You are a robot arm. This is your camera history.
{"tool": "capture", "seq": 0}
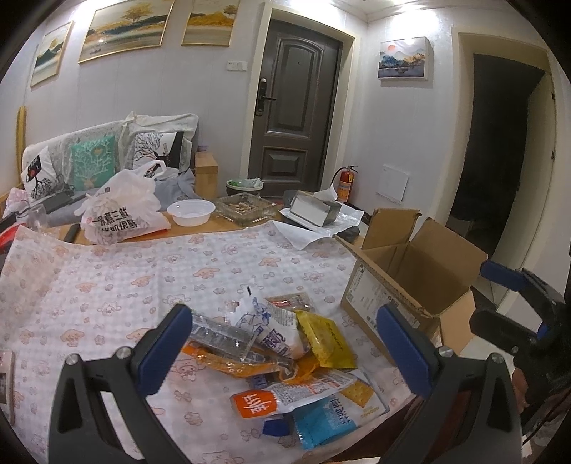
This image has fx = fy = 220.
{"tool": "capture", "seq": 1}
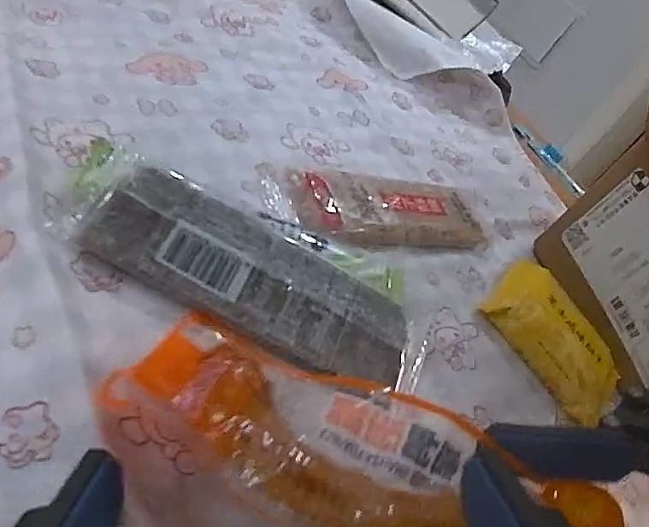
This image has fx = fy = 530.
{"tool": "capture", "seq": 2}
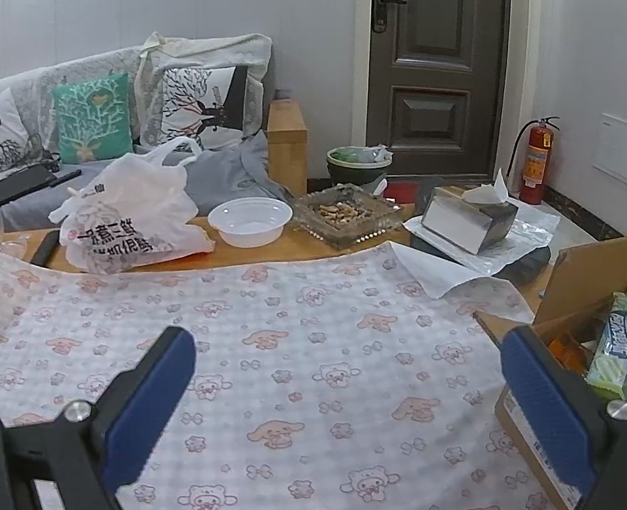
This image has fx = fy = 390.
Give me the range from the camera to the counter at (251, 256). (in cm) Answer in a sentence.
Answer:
It's 58.9cm away.
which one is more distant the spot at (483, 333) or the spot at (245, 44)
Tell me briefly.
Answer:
The spot at (245, 44).
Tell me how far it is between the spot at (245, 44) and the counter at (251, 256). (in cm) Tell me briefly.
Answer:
About 128.9cm, straight-line.
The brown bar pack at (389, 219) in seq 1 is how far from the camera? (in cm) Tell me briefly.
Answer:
25.8cm.
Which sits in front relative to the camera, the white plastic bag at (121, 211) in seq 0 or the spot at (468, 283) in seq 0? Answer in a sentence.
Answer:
It's the spot at (468, 283) in seq 0.
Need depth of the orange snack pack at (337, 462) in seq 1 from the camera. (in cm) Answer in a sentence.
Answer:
The orange snack pack at (337, 462) in seq 1 sits about 14.7cm away.
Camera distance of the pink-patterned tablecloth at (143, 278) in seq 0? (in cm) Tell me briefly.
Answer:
About 35.0cm.
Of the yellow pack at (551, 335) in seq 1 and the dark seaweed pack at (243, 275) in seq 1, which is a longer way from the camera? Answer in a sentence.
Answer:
I'd go with the yellow pack.
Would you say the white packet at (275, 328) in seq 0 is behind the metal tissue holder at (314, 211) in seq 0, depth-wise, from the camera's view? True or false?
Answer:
False
